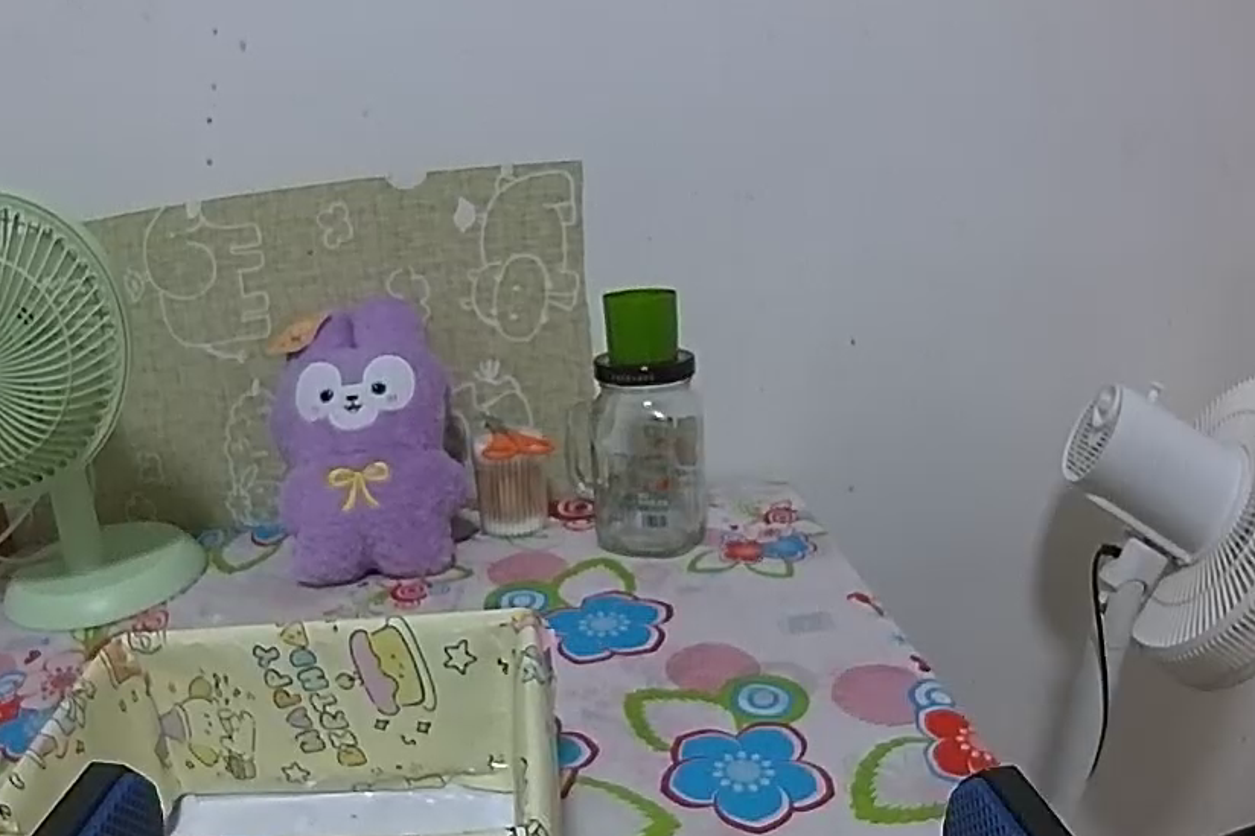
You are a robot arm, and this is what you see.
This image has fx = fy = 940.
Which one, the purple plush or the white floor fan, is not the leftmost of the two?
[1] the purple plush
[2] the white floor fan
2
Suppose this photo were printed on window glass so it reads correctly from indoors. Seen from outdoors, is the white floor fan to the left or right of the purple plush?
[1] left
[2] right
1
